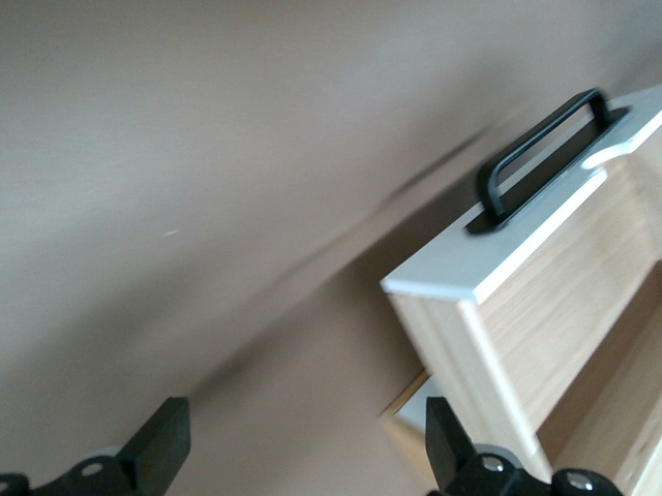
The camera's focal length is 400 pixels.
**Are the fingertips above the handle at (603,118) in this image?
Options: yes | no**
no

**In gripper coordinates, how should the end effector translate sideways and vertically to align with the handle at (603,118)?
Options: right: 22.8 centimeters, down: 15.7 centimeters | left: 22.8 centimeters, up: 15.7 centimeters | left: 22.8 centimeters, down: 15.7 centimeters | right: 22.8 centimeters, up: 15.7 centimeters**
right: 22.8 centimeters, up: 15.7 centimeters

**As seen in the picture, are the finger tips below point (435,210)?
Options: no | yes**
yes

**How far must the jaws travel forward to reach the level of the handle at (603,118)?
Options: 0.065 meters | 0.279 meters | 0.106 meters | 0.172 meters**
0.172 meters

